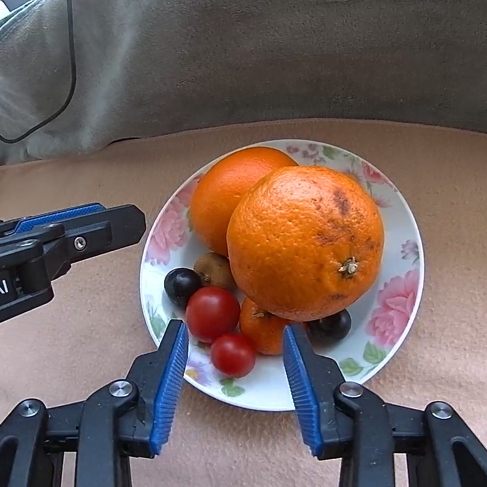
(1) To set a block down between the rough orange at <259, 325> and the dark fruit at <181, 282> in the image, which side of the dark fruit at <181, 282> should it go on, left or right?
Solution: right
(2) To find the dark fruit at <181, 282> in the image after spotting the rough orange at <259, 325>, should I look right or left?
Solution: left
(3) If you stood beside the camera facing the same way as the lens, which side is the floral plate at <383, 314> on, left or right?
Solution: right
